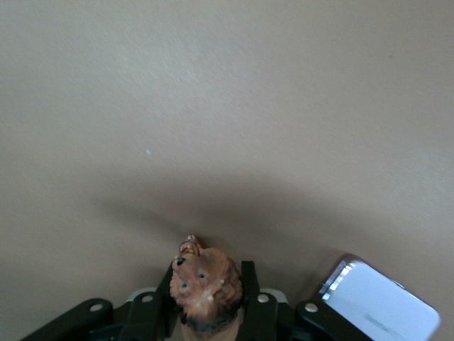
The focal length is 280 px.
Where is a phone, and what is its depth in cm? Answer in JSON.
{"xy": [383, 306], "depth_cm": 18.3}
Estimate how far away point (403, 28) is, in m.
0.17
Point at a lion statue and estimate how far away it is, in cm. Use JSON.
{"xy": [207, 287], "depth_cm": 12.2}
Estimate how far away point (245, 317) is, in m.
0.10
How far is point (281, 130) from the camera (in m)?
0.17
